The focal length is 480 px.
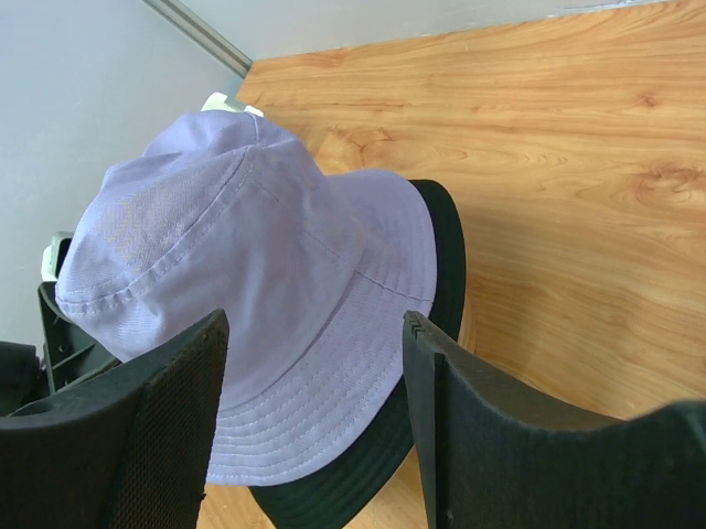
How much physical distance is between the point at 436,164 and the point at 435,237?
0.700ft

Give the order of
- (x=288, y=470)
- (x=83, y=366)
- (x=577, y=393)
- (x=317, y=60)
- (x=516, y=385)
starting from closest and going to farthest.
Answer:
(x=516, y=385), (x=288, y=470), (x=577, y=393), (x=83, y=366), (x=317, y=60)

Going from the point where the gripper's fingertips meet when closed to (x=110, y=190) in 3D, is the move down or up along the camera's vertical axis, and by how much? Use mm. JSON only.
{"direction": "up", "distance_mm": 52}

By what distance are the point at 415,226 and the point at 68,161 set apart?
0.716m

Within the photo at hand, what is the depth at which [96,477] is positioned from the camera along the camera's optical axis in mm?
64

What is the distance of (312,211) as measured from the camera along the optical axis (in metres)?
0.229

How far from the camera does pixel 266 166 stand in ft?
0.705

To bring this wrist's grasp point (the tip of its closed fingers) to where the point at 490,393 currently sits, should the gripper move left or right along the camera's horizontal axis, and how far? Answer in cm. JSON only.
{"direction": "right", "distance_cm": 3.5}

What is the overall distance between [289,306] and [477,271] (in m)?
0.211

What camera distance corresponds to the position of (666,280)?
0.299 meters

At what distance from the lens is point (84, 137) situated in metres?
0.764

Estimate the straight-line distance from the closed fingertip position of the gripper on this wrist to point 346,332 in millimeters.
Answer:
93

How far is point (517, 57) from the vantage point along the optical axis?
0.449 m

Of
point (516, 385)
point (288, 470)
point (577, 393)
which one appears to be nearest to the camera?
point (516, 385)

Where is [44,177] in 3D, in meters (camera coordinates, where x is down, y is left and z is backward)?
(-0.140, 0.500, -0.743)

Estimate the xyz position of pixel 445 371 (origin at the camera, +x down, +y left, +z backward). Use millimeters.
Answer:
(22, -19, -97)

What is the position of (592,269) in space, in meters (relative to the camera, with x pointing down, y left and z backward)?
(0.003, -0.165, -0.332)

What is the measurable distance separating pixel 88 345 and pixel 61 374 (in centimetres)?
2.9

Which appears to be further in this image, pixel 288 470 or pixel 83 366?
pixel 83 366

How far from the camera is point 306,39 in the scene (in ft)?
2.317

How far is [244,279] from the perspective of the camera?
8.36 inches

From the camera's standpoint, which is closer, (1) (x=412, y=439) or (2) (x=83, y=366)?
(1) (x=412, y=439)

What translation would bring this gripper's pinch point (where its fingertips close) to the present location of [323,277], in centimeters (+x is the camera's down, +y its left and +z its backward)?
(-1.2, 0.3, -8.6)

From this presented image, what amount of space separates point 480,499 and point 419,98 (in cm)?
50.4

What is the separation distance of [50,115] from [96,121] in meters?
0.067

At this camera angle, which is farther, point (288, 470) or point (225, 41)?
point (225, 41)

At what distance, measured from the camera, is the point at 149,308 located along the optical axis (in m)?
0.202
